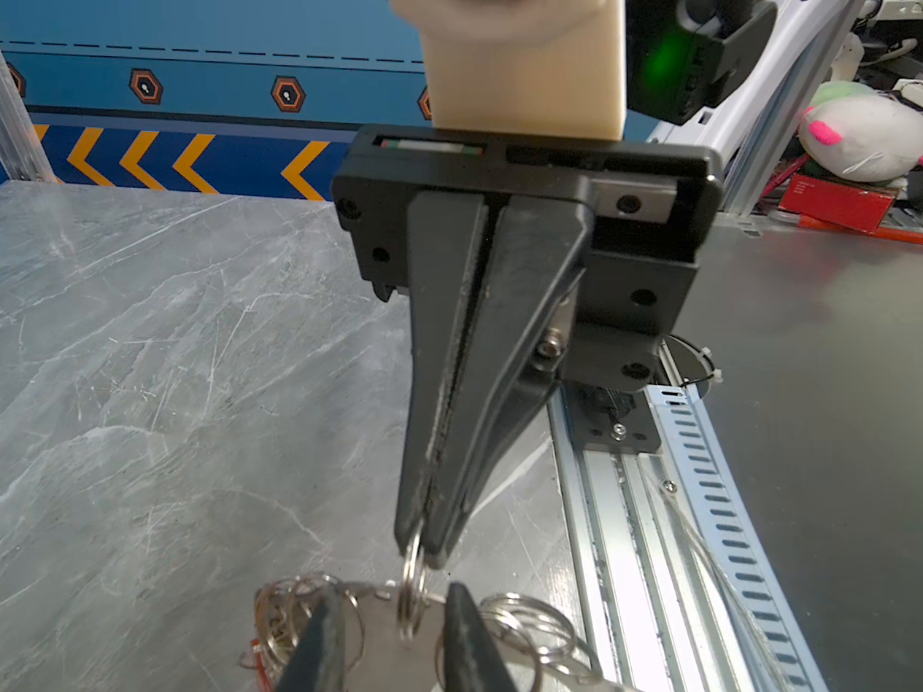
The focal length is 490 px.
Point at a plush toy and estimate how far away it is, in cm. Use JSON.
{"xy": [863, 130], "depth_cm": 55.3}
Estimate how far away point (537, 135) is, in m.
0.131
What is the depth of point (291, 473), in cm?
37.3
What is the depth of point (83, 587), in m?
0.313
